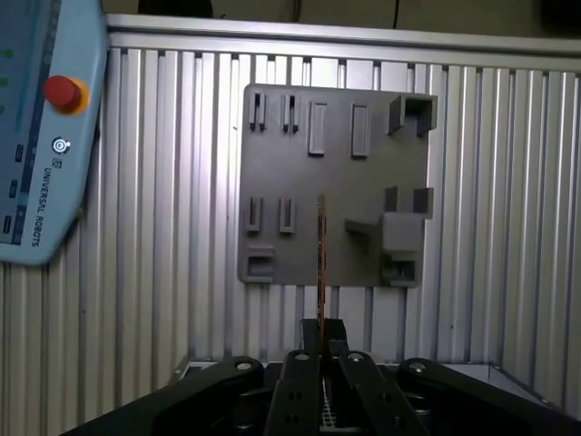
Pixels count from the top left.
Of the spot at pixel (285, 384) and the spot at pixel (85, 350), which one is farther from the camera? -> spot at pixel (85, 350)
How far does the camera sit from the spot at pixel (214, 33)? Answer in cm. -> 39.1
Compute the depth of the spot at pixel (111, 76) in camera coordinates. Answer in cm. -> 38.3
distance camera the spot at pixel (32, 354)
Answer in cm. -> 38.6
What is the distance between the camera and the spot at pixel (432, 251)? Answer in cm. -> 40.9
How much distance separates the camera from the spot at pixel (113, 222)? Answer in cm. -> 38.7
